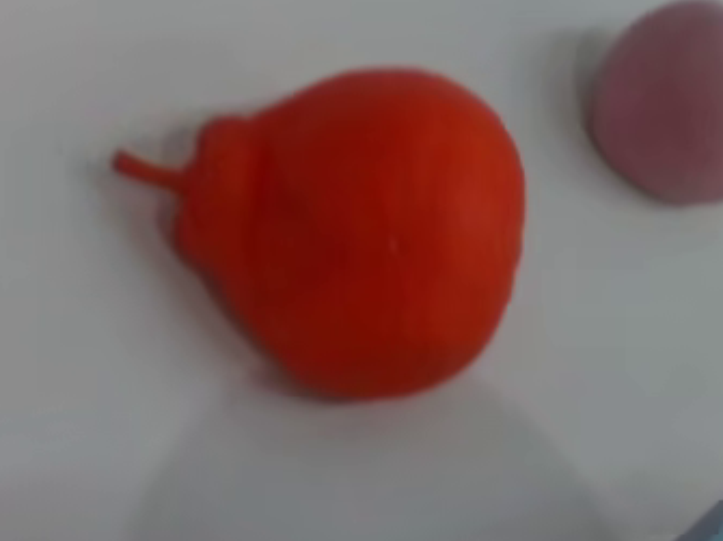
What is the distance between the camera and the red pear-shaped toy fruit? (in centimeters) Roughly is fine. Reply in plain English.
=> Seen from the camera, the red pear-shaped toy fruit lies at a depth of 30 cm.
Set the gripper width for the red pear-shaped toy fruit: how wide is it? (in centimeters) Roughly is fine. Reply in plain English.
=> In reality, the red pear-shaped toy fruit is 8 cm wide.
